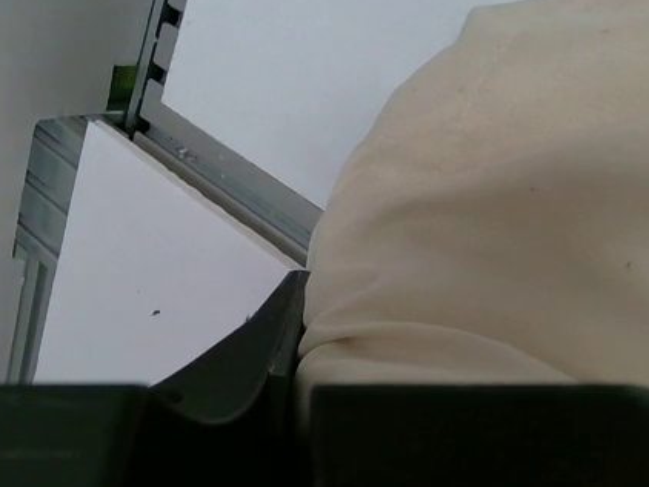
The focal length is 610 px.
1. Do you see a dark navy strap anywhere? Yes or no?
No
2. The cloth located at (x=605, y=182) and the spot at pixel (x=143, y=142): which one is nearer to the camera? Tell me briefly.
That's the cloth located at (x=605, y=182).
